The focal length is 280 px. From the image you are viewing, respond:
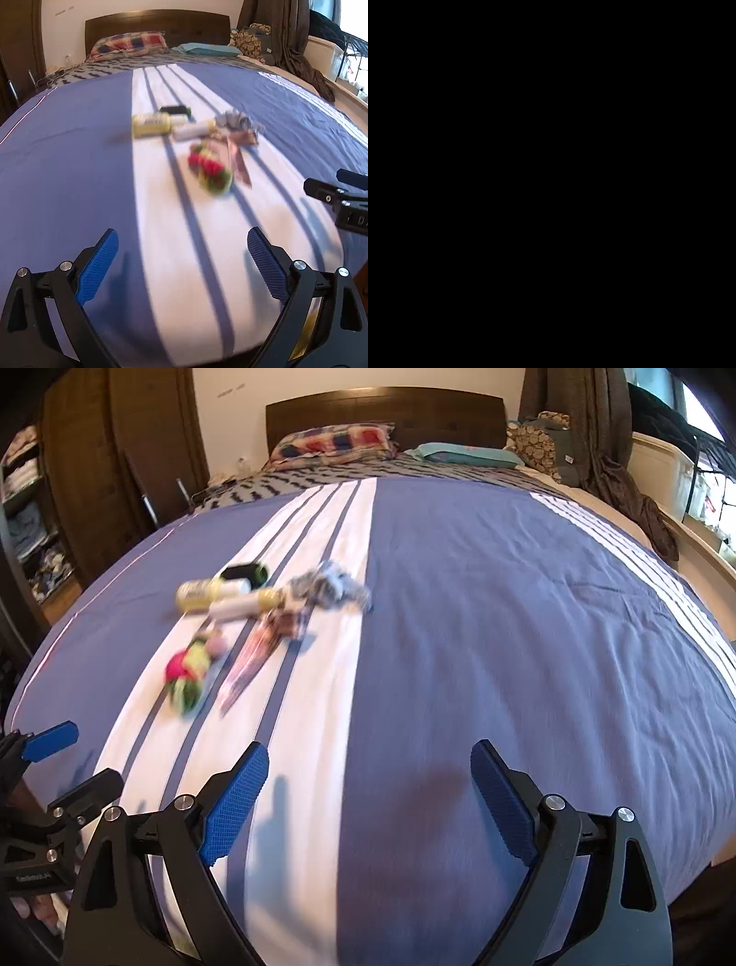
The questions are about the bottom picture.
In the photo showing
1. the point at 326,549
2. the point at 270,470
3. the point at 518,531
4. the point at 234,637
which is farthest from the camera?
the point at 270,470

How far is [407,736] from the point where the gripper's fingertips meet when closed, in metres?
0.022

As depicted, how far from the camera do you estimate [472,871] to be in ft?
0.302

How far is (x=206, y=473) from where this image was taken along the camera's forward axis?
1.450m

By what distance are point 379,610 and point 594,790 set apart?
0.193m

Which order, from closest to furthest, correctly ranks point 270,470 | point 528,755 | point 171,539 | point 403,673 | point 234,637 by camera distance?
point 528,755 → point 403,673 → point 234,637 → point 171,539 → point 270,470

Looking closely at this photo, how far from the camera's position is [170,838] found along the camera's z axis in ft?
0.164

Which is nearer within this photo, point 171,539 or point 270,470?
point 171,539

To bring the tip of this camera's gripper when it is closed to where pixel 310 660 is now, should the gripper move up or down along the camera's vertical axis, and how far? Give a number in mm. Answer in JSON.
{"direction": "up", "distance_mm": 43}

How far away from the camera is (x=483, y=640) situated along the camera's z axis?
183 mm

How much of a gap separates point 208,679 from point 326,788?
0.126m

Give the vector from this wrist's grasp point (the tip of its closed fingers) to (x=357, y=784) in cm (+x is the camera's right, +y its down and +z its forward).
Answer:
(-0.5, 1.6, -0.5)

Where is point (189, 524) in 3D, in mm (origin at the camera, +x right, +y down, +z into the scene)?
(-516, -423, 620)

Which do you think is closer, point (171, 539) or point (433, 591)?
point (433, 591)

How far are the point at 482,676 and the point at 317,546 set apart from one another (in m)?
0.270

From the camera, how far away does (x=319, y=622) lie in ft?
0.709

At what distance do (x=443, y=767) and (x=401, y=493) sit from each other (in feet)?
1.877

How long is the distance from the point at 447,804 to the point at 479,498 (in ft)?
1.991

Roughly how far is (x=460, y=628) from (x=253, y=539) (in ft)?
1.232

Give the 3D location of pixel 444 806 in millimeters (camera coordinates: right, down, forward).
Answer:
(34, 60, 112)

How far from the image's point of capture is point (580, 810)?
9.7 cm

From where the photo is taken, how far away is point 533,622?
7.47 inches

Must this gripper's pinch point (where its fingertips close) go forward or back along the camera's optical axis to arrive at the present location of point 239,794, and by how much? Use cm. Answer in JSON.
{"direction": "back", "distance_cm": 4.7}

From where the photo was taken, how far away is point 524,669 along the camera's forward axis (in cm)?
16.0

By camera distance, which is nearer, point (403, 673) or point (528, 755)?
point (528, 755)

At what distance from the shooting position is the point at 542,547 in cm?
32.4

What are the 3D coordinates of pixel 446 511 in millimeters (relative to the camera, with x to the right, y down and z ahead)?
(135, -272, 414)
